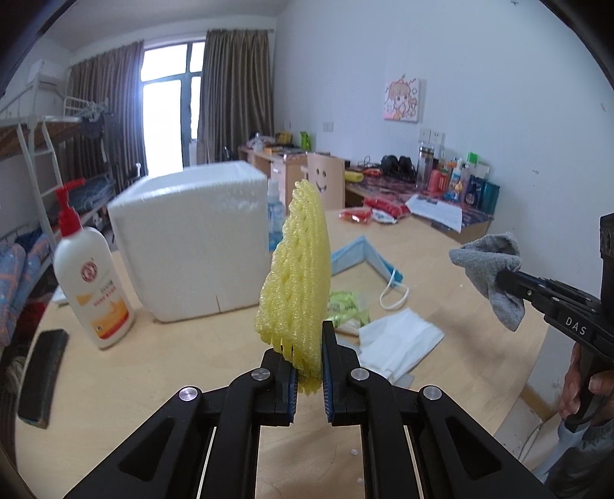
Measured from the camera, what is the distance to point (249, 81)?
263.2 centimetres

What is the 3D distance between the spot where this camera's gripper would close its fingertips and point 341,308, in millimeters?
139

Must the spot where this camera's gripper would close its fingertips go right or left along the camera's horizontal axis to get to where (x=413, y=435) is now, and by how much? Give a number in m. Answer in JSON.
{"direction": "right", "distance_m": 0.035}

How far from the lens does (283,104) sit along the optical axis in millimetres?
2658

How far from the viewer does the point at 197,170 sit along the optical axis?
1.054 feet

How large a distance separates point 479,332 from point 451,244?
30.7 cm

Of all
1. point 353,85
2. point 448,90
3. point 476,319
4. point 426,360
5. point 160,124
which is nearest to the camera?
point 426,360

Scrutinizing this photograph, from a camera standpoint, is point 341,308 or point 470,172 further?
point 470,172

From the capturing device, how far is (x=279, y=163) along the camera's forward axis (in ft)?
5.59

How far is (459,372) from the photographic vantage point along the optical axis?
21.5cm

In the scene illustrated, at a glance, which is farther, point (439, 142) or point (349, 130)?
point (349, 130)

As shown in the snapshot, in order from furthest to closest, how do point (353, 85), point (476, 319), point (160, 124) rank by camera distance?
point (160, 124) > point (353, 85) > point (476, 319)

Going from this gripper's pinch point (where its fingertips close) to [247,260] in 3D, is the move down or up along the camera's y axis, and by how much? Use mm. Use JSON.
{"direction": "up", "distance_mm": 42}

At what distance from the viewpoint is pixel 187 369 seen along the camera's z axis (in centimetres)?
21.1

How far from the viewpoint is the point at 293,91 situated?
2344 mm

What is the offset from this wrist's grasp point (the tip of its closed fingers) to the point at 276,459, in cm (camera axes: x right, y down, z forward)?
(-2.6, 12.2, 1.4)

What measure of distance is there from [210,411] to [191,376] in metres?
0.18

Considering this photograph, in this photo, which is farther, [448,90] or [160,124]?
[160,124]

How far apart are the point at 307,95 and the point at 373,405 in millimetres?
2812

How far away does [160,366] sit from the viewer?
0.679ft

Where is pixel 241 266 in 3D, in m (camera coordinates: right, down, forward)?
(-0.077, 0.000, 0.265)

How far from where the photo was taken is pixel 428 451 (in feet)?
0.15

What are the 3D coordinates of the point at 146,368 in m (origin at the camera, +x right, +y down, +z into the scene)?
(-0.182, 0.113, 0.200)

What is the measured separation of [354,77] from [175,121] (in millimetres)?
2725

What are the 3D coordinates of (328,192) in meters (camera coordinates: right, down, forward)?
(0.093, -0.352, 1.074)

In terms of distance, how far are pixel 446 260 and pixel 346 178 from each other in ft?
2.21

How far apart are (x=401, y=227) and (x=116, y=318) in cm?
62.2
